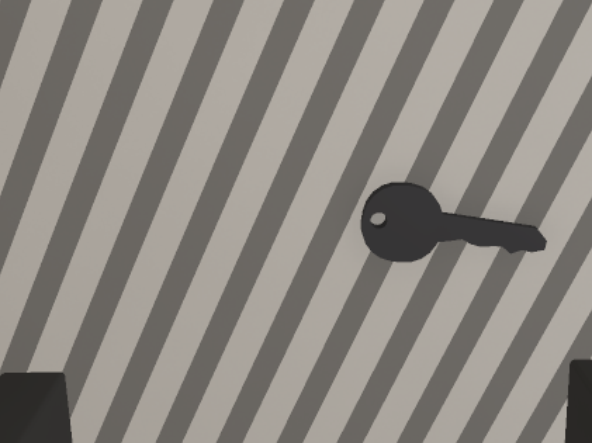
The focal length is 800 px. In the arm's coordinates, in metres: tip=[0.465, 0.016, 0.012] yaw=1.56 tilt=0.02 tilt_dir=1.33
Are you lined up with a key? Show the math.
Key: at (430, 225)
Spot straight below the gripper: (308, 259)
Offset right in the image ≈ 0.030 m
Offset up in the image ≈ 0.009 m
Image right, in the arm's axes = (cos(yaw), sin(yaw)) = (cos(1.56), sin(1.56)) = (0.011, 1.000)
Image up, in the arm's axes = (-sin(yaw), cos(yaw)) = (-1.000, 0.011)
Move = offset right * image right + offset up * image up = 0.030 * (0.011, 1.000) + 0.009 * (-1.000, 0.011) = (-0.009, 0.030) m
New position = tip + move = (0.465, 0.016) + (-0.009, 0.030) = (0.456, 0.046) m
Length of the move = sqrt((-0.009)^2 + 0.030^2) = 0.031 m
Lined up (within 0.02 m)? 0.031 >= 0.02, so no
